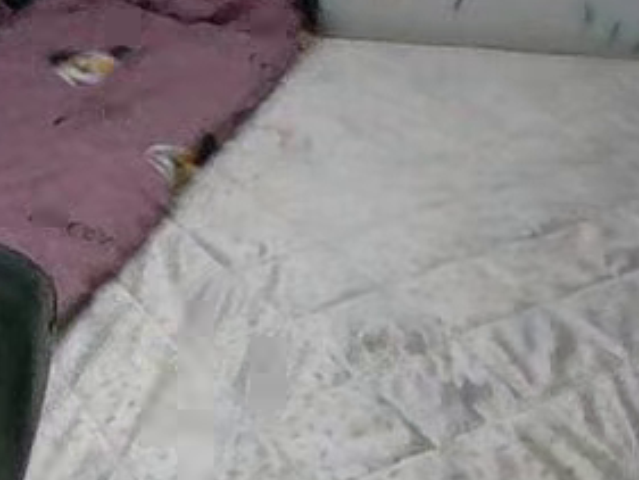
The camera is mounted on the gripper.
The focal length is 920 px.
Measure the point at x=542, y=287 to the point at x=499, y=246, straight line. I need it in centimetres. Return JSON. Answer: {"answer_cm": 8}
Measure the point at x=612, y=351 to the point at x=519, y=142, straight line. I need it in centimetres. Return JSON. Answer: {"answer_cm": 40}
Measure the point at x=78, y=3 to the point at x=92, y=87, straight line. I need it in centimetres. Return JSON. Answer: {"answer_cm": 29}
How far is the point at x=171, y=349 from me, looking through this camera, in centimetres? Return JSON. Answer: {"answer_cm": 75}
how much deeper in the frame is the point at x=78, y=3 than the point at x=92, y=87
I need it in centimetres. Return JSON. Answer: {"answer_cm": 22}
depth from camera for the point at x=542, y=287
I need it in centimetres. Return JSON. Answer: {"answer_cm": 83}
